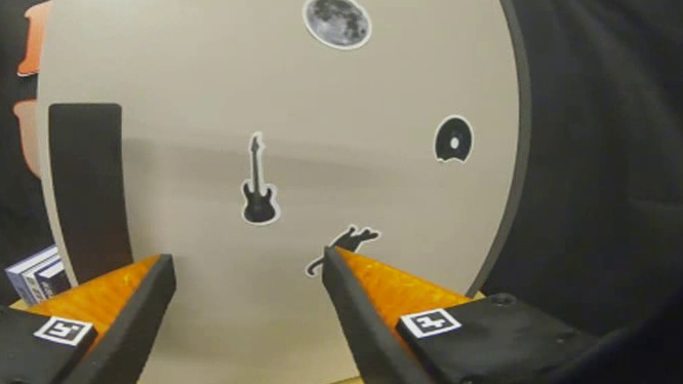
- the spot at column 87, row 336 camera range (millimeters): 65
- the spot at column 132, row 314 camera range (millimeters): 89
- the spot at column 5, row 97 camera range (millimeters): 668
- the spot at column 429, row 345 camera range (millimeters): 80
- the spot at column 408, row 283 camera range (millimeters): 124
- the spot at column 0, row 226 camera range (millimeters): 662
